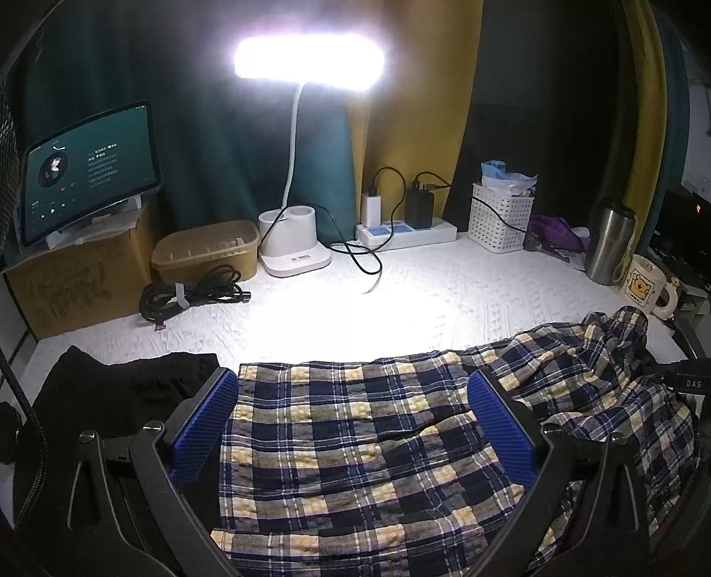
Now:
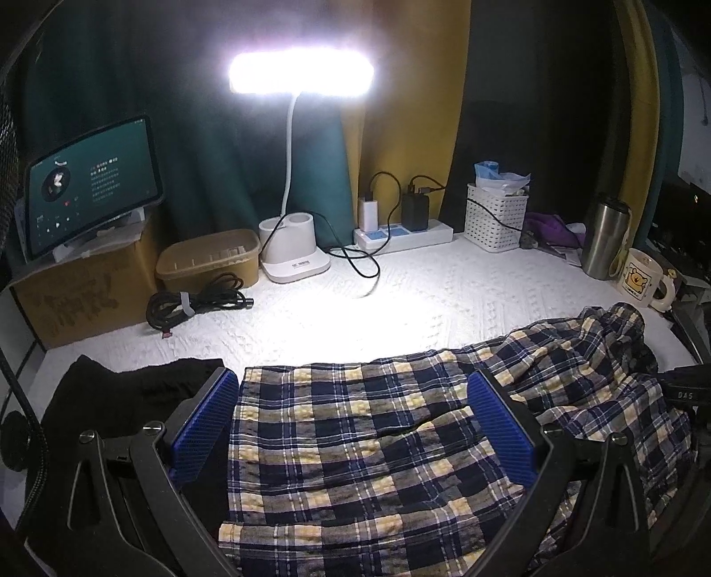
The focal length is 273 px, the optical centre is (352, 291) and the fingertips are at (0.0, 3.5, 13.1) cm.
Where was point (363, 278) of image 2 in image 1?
[365, 275]
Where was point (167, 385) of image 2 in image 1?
[159, 380]
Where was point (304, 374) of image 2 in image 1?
[301, 373]
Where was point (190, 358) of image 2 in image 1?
[183, 353]
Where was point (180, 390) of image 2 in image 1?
[172, 386]
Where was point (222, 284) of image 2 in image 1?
[219, 276]
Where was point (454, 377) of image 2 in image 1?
[458, 380]
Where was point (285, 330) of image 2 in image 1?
[283, 326]
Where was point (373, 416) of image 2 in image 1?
[373, 419]
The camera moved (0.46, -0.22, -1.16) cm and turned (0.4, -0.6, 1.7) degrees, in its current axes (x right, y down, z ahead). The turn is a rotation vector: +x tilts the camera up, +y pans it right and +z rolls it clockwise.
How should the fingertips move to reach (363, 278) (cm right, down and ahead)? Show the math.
Same point in image 1: (365, 275)
Lens distortion: small
Corrected for the turn = (365, 275) rotated by (-0.4, 0.6, -1.7) degrees = (367, 276)
Shift in x = 367 - 363 = 4 px, too small to triangulate
Depth ≈ 38.8 cm
Right of the camera = (x - centre x) × depth / focal length = (363 - 352) × 38.8 / 273 = 1.6 cm
Down from the camera = (y - centre y) × depth / focal length = (278 - 291) × 38.8 / 273 = -1.8 cm
From the fingertips = (right, down, depth) - fingertips = (1.6, -1.8, 38.8) - (0.0, 3.5, 13.1) = (1.6, -5.3, 25.7) cm
Between the fingers? no
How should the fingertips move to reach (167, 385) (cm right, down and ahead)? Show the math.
Same point in image 1: (159, 380)
Lens distortion: too large to triangulate
Depth ≈ 19.4 cm
Right of the camera ≈ -16.7 cm
Down from the camera ≈ 8.4 cm
From the fingertips = (right, down, depth) - fingertips = (-16.7, 8.4, 19.4) - (0.0, 3.5, 13.1) = (-16.7, 4.9, 6.3) cm
Between the fingers? no
